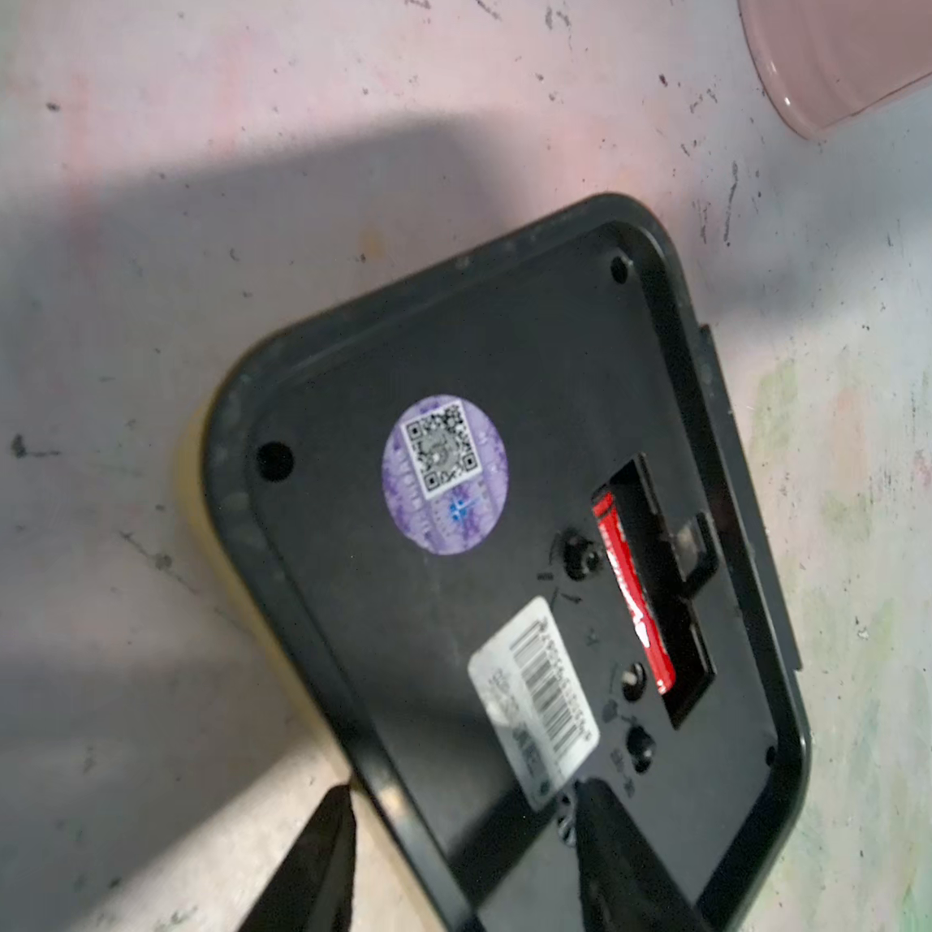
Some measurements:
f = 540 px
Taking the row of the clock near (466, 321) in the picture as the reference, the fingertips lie below it.
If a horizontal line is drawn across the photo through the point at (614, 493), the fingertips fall below it.
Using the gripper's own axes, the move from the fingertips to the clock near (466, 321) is 0in to the left, 3in up and 1in forward.
